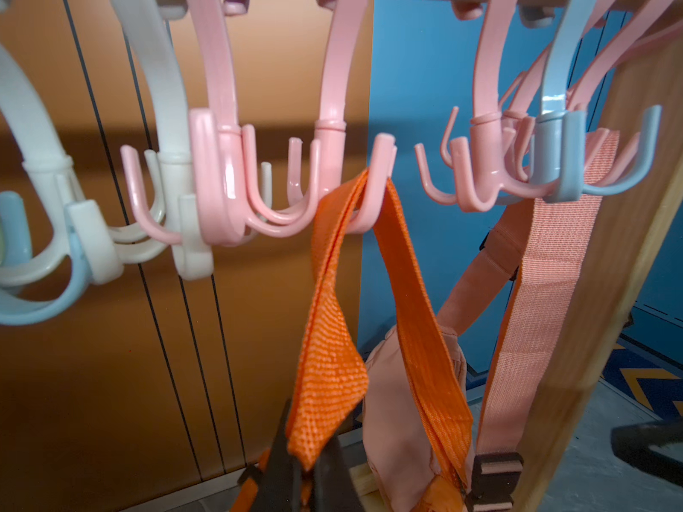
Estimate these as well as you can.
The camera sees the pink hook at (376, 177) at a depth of 0.089 m.
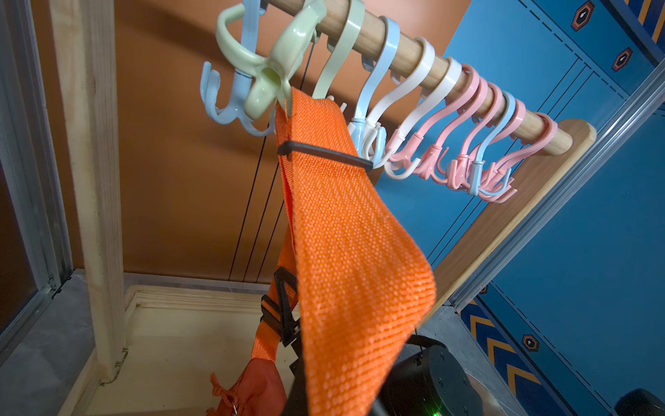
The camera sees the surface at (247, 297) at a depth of 0.529 m.
